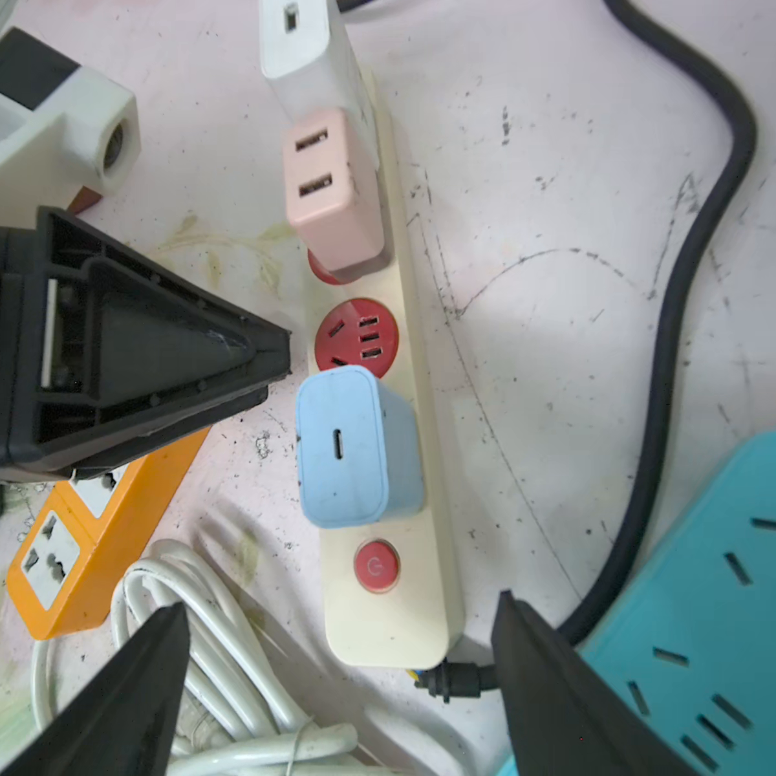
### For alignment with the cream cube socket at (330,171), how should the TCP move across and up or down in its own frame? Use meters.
Left 0.003 m; up 0.081 m.

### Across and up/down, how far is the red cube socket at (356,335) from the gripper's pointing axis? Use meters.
Right 0.007 m; up 0.023 m.

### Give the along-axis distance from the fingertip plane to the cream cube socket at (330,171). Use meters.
0.098 m.

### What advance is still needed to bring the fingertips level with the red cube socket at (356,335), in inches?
4.2 in.

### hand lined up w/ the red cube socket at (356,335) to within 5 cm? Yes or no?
Yes.

